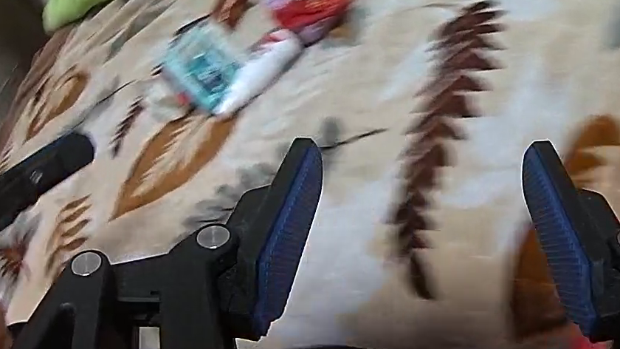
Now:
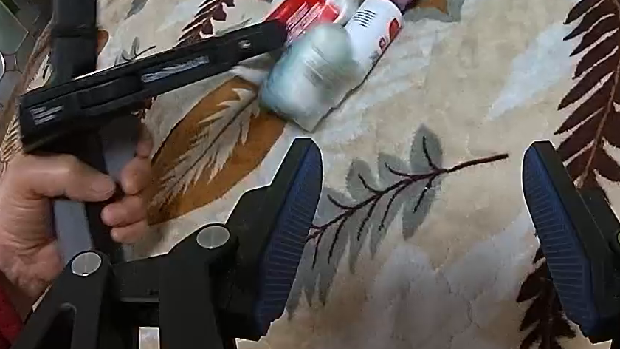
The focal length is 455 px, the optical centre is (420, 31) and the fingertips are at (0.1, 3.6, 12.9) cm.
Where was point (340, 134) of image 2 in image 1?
[272, 128]
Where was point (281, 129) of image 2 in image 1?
[230, 129]
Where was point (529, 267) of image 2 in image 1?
[397, 200]
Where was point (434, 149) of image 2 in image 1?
[334, 130]
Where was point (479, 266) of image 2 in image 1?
[364, 203]
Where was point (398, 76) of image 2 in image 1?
[313, 86]
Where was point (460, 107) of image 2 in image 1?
[355, 101]
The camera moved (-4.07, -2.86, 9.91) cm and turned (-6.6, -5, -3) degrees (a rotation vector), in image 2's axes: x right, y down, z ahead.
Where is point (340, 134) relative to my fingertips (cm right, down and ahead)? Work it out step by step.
Match in image 1: (272, 128)
Lens distortion: small
Corrected for the turn = (272, 128) rotated by (6.6, 5, 3) degrees = (314, 66)
Shift in y = 66 - 134 = -68 px
Pixels from centre = 66 - 31 = 35 px
Depth = (focal length * move down - pixels from centre * move ahead) / shift = (455 * (-2.86) - 35 * 9.91) / (-68) = (-1301.3 - 346.85) / (-68) = -1648.15 / (-68) = 24.2 cm
Right of the camera ~ -4.4 cm
Down from the camera ~ 5.7 cm
Offset = (right, down, depth) - fingertips = (-4.4, 5.7, 24.2) - (0.1, 3.6, 12.9) = (-4.5, 2.1, 11.3) cm
Would the fingertips close on that exact spot? no
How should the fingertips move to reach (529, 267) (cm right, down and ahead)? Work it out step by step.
Match in image 1: (397, 200)
Lens distortion: too large to triangulate
Depth by eye ~ 16.7 cm
Right of the camera ~ 4.5 cm
Down from the camera ~ 9.8 cm
Offset = (right, down, depth) - fingertips = (4.5, 9.8, 16.7) - (0.1, 3.6, 12.9) = (4.4, 6.2, 3.8) cm
Would the fingertips close on that exact spot? no
